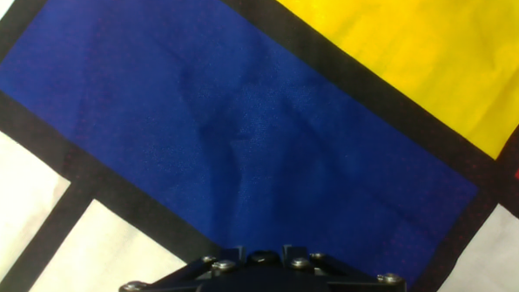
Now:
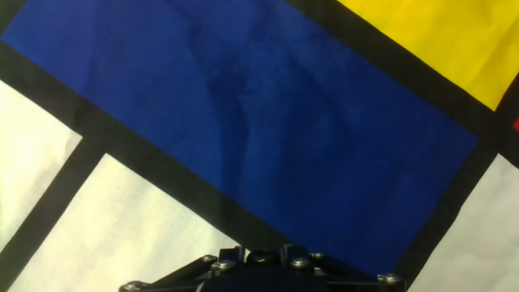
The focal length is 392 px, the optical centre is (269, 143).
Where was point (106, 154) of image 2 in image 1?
[94, 200]
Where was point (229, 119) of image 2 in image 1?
[220, 165]
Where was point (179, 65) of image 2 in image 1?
[170, 110]
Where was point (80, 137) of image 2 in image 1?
[68, 182]
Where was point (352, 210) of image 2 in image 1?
[345, 260]
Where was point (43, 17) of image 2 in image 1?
[31, 60]
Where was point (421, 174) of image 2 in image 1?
[417, 224]
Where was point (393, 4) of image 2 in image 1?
[392, 48]
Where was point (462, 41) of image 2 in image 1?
[464, 86]
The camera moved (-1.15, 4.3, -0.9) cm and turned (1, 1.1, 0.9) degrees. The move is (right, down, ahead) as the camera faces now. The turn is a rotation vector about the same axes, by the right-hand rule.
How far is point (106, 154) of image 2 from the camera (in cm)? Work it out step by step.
Match in image 1: (94, 200)
Lens distortion: small
Without the rotation = (94, 200) rotated by (-1, -1.1, -0.9) degrees = (85, 210)
Shift in y = 210 − 154 = 56 px
Pixels from centre = 210 − 143 = 67 px
Depth = (focal length × move down − pixels from centre × move ahead) ÷ shift = (392 × 4.3 − 67 × (-0.9)) ÷ 56 = (1685.6 − (-60.3)) ÷ 56 = 1745.9 ÷ 56 = 31.2 cm
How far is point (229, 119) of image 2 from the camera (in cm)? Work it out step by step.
Match in image 1: (220, 165)
Lens distortion: small
Without the rotation = (220, 165) rotated by (-1, -1.1, -0.9) degrees = (213, 173)
Shift in y = 173 − 119 = 54 px
Pixels from centre = 173 − 143 = 30 px
Depth = (focal length × move down − pixels from centre × move ahead) ÷ shift = (392 × 4.3 − 30 × (-0.9)) ÷ 54 = (1685.6 − (-27)) ÷ 54 = 1712.6 ÷ 54 = 31.7 cm
